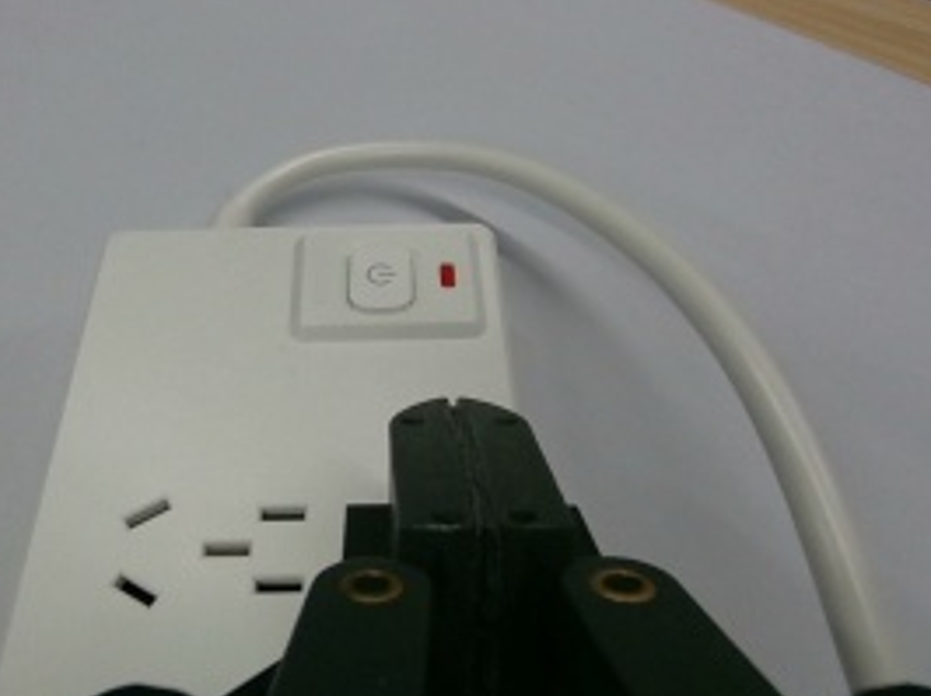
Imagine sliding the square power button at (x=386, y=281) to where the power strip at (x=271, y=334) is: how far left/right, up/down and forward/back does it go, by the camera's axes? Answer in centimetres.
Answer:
left by 2.3cm, down by 1.1cm and back by 0.4cm
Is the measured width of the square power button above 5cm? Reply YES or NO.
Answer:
NO
